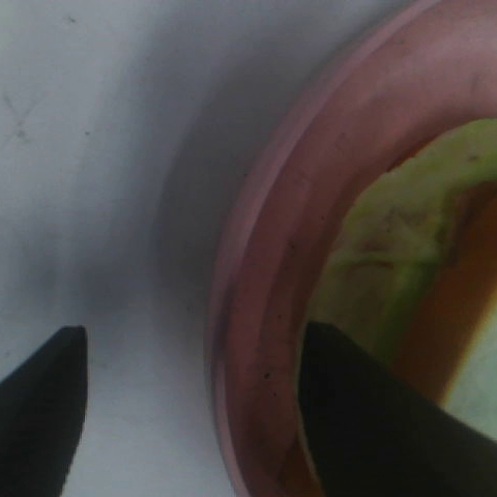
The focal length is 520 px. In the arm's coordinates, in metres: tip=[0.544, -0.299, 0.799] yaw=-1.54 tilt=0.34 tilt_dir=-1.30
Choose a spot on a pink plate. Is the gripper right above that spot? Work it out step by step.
Pink plate: at (444, 66)
Going straight down, the gripper lands at: (149, 296)
Offset right in the picture ≈ 0.087 m
Offset up in the picture ≈ 0.067 m
Picture right, in the arm's axes = (cos(yaw), sin(yaw)) = (cos(-1.54), sin(-1.54)) = (0.031, -1.000)
Picture up, in the arm's axes = (-sin(yaw), cos(yaw)) = (1.000, 0.031)
Move = offset right * picture right + offset up * picture up = 0.087 * (0.031, -1.000) + 0.067 * (1.000, 0.031) = (0.070, -0.085) m
New position = tip + move = (0.544, -0.299) + (0.070, -0.085) = (0.614, -0.384) m
Distance to move = sqrt(0.070^2 + (-0.085)^2) = 0.110 m
Lined up (within 0.02 m)? 0.110 >= 0.02, so no
